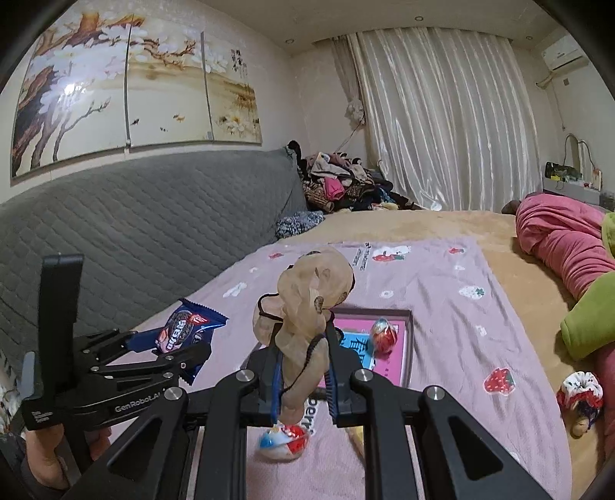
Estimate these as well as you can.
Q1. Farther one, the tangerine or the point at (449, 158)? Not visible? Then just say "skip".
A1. skip

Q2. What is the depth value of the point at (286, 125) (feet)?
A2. Approximately 6.9ft

